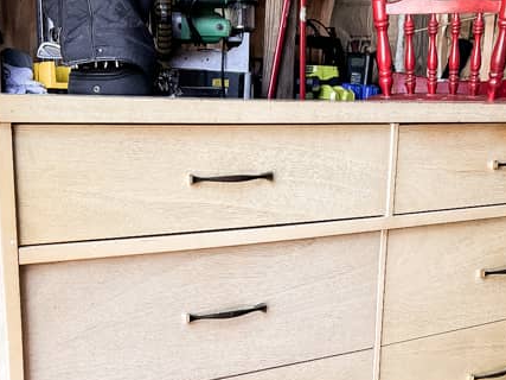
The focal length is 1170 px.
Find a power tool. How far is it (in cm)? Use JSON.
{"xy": [211, 14], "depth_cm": 373.2}
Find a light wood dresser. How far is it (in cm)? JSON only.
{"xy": [229, 318], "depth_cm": 179.6}
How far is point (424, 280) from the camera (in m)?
2.007
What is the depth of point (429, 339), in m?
2.038
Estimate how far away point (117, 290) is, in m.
1.693
